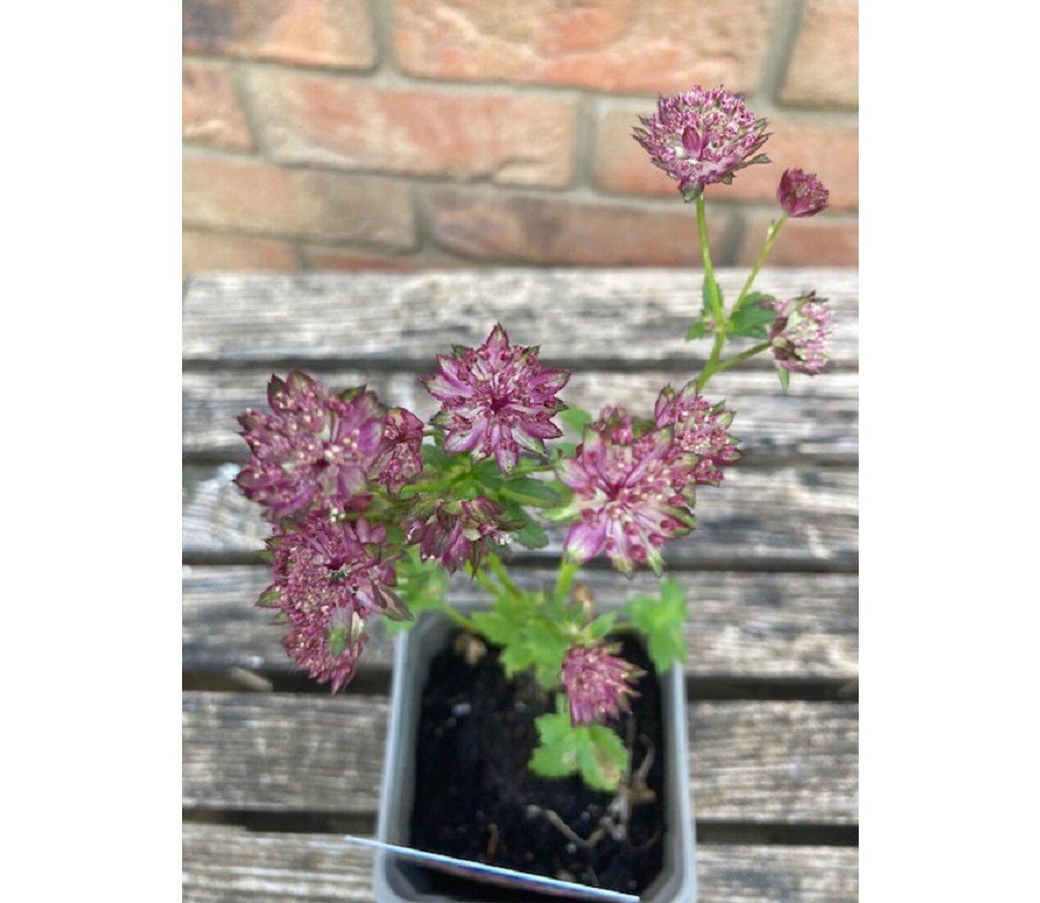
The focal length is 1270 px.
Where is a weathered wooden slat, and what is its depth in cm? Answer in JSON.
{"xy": [474, 311], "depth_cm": 65.7}
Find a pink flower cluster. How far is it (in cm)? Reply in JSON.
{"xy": [325, 446], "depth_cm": 37.3}
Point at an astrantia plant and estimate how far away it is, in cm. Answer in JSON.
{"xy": [523, 478], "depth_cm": 39.8}
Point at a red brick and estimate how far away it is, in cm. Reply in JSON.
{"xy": [415, 128], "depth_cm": 70.4}
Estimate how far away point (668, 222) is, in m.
0.746
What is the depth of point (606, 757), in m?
0.482
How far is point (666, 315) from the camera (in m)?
0.653
